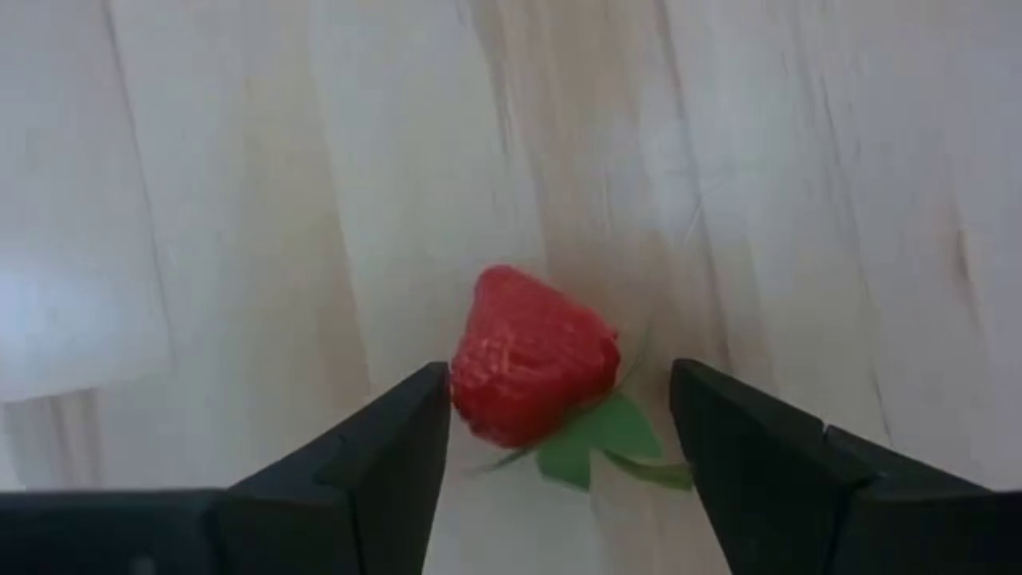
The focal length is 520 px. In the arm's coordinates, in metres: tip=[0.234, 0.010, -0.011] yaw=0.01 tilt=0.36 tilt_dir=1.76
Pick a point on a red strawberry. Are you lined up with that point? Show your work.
Red strawberry: pixel (534, 366)
Where the gripper would land: (563, 379)
Offset right in the image ≈ -0.005 m
Offset up in the image ≈ 0.005 m
Image right, in the arm's axes = (cos(yaw), sin(yaw)) = (cos(0.01), sin(0.01)) = (1.000, 0.010)
Image up, in the arm's axes = (-sin(yaw), cos(yaw)) = (-0.010, 1.000)
Move = offset right · image right + offset up · image up = -0.005 · (1.000, 0.010) + 0.005 · (-0.010, 1.000) = (-0.005, 0.005) m
New position = tip + move = (0.234, 0.010) + (-0.005, 0.005) = (0.229, 0.015) m
Distance to move = √((-0.005)² + 0.005²) = 0.007 m
Lined up (within 0.02 m)? 0.007 < 0.02, so yes
